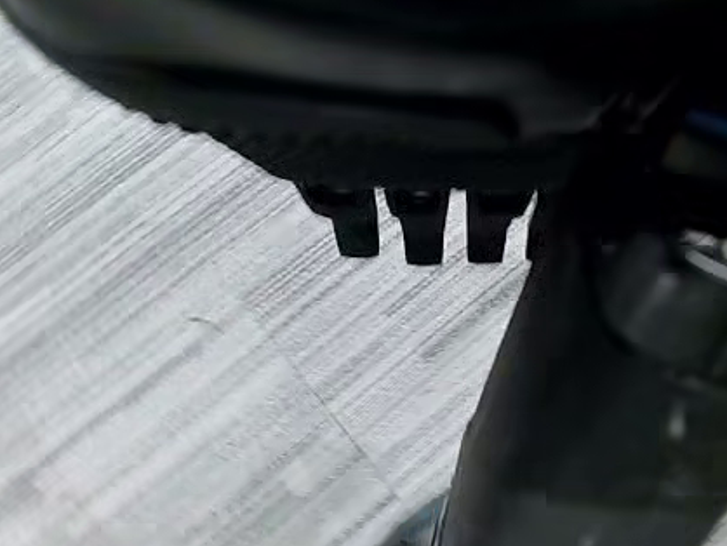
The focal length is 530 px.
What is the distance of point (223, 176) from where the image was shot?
2.334 ft

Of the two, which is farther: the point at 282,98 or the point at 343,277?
the point at 343,277

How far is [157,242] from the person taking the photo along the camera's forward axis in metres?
0.698

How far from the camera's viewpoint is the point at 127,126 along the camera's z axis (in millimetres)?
756

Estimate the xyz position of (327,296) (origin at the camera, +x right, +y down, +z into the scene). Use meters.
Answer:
(-0.040, 0.029, 0.642)

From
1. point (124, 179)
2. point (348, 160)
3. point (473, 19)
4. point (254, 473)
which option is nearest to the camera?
point (473, 19)

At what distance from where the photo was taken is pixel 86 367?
26.11 inches

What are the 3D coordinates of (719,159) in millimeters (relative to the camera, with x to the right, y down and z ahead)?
(33, -11, 46)

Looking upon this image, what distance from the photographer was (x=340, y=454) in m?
0.582

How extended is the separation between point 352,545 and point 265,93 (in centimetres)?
58.4

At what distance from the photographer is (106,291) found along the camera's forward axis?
68.9 centimetres

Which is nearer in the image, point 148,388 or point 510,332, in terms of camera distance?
point 510,332

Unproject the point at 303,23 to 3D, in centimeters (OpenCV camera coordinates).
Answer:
(-0.4, -1.9, 4.5)

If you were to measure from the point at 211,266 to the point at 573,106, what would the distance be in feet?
2.158

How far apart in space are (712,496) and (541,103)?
0.047 metres

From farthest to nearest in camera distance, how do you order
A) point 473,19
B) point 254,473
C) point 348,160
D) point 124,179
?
point 124,179, point 254,473, point 348,160, point 473,19

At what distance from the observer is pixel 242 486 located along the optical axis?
59.0cm

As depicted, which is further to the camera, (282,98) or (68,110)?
(68,110)

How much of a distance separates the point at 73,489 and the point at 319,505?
27.0 centimetres

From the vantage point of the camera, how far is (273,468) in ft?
1.935

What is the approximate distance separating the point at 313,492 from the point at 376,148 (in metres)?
0.577

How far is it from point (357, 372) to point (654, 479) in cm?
56.4

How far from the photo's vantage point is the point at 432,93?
0.049 meters
